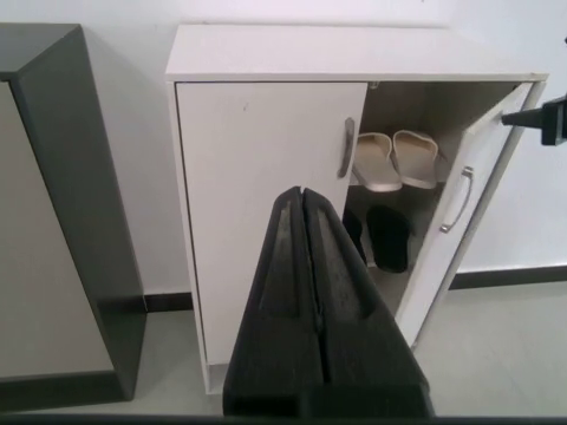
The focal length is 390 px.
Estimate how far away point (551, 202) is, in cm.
118.4
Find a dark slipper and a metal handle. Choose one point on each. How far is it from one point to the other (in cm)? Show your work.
Dark slipper: pixel (388, 224), depth ≈ 91.7 cm
Metal handle: pixel (349, 122), depth ≈ 58.1 cm
Gap in the image plane ≈ 22.7 cm
Depth gap = 91.7 - 58.1 = 33.6 cm
Total distance = √(gap in the image plane² + depth gap²) = √(22.7² + 33.6²) = 40.5 cm
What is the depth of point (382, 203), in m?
1.001
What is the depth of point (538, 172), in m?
1.098
